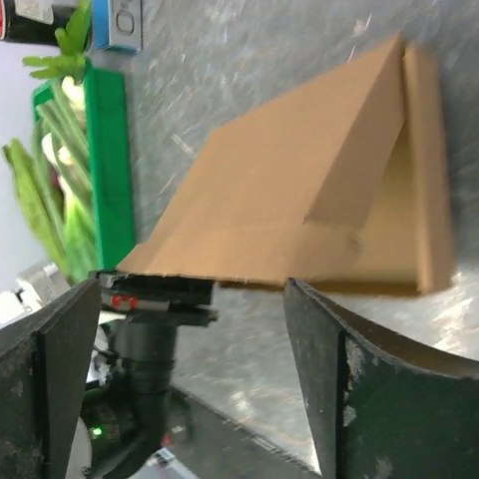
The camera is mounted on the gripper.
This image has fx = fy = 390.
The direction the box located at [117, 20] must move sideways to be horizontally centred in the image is right.
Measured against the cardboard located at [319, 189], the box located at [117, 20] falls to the left in the image.
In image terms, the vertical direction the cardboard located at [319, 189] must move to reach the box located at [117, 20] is up.
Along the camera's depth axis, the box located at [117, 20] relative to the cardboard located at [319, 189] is farther.
